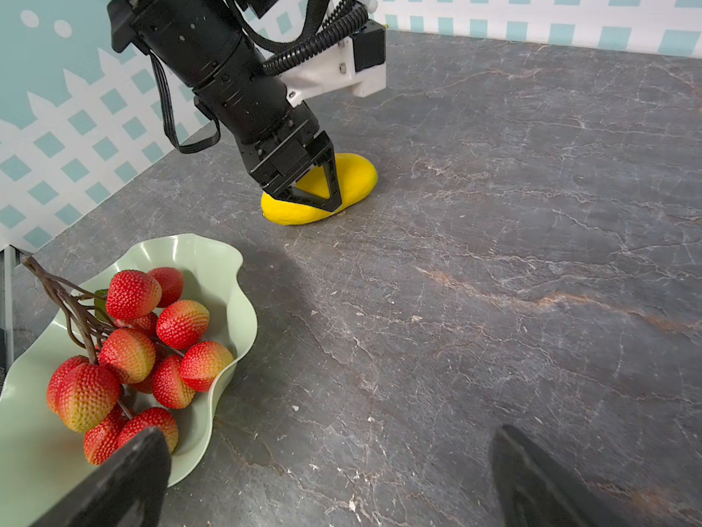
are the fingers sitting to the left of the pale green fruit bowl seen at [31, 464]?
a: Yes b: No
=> b
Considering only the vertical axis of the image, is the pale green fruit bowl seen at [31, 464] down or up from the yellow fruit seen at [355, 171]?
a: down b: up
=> a
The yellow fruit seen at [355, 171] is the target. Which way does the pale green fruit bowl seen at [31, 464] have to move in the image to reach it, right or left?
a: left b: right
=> b
